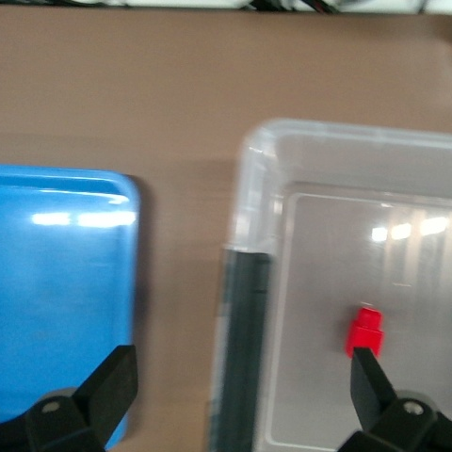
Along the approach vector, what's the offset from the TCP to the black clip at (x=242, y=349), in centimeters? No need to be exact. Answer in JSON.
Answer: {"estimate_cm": 11}
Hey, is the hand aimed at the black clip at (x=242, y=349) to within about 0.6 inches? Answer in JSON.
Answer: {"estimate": false}
